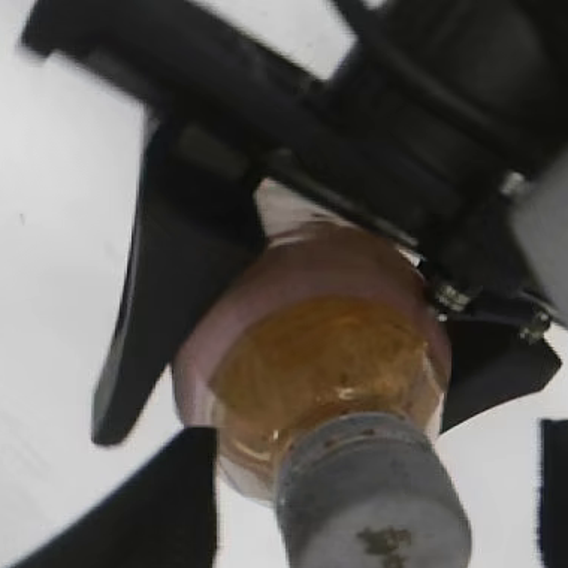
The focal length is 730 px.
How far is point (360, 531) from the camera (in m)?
0.106
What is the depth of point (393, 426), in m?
0.116
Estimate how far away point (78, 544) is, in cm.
8.3
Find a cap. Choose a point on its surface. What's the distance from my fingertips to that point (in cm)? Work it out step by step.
Where the fingertips would meet: pixel (383, 483), depth ≈ 12.1 cm
Cap: pixel (375, 528), depth ≈ 10.6 cm
Forward = object depth − fingertip depth = 10.6 − 12.1 = -1.5 cm
Right of the fingertips ≈ -0.1 cm
Down from the fingertips ≈ 0.3 cm
Distance = √(forward² + right² + down²) = √((-1.5)² + (-0.1)² + 0.3²) = 1.5 cm
